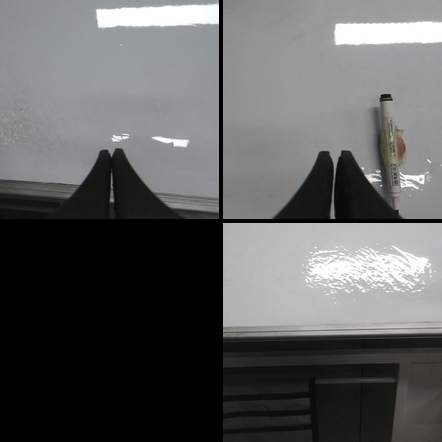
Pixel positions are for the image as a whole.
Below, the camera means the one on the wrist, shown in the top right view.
Input: Robot, how far forward along the gripper's pointing direction is the marker at [391, 145] from your fingertips in millimeters? Return JSON.
Output: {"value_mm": 181}
Input: The marker at [391, 145] is on the left or the right of the end effector? Return JSON.
Output: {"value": "right"}
